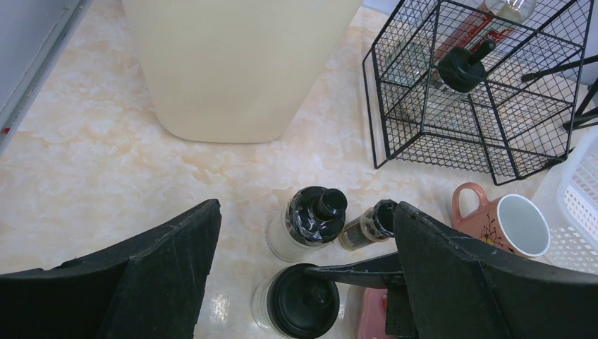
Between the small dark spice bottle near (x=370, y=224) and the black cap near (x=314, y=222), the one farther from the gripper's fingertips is the small dark spice bottle.
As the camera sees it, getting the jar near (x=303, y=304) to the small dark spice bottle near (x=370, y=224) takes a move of 3 in to the right, 2 in up and 3 in forward.
